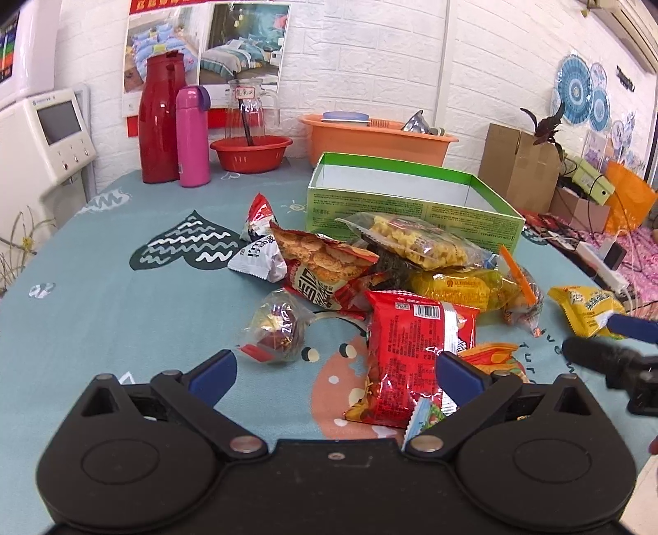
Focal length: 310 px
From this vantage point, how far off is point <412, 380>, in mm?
182 mm
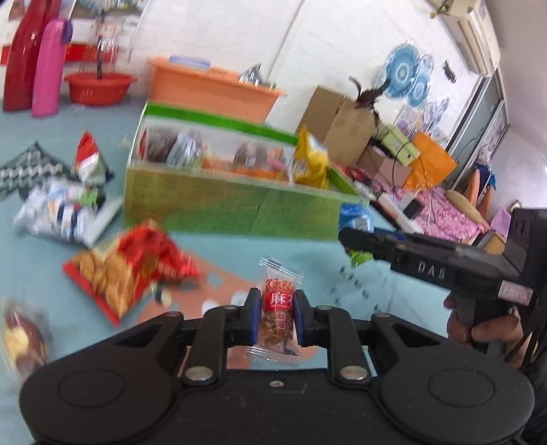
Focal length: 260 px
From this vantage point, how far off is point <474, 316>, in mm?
160 mm
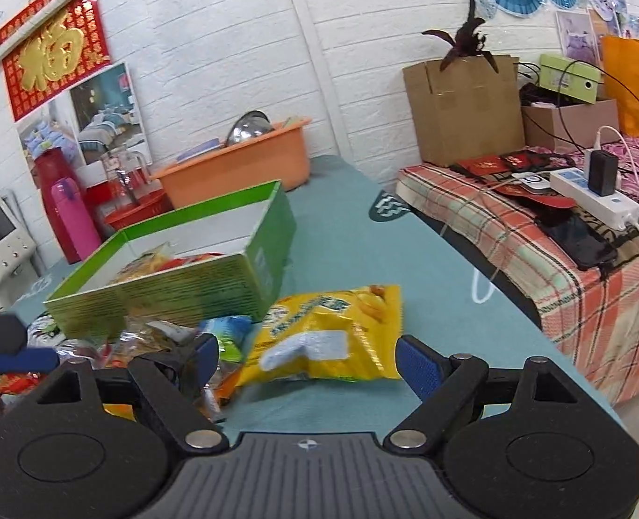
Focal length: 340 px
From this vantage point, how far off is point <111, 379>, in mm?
75 mm
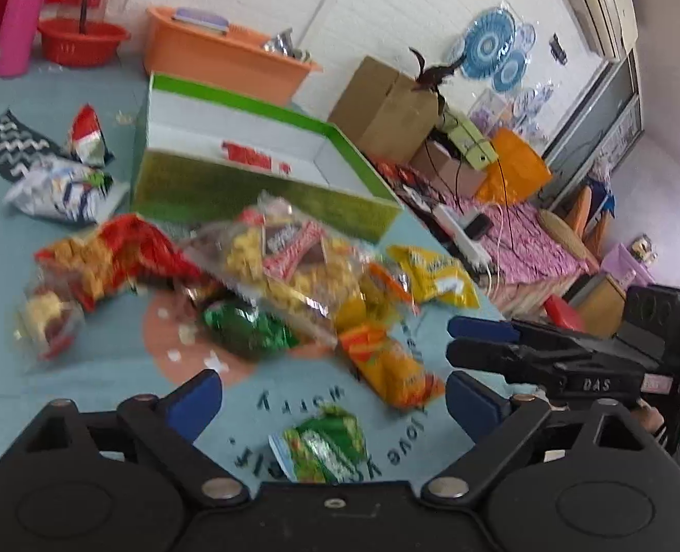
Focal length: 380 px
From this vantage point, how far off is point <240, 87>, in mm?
576 mm
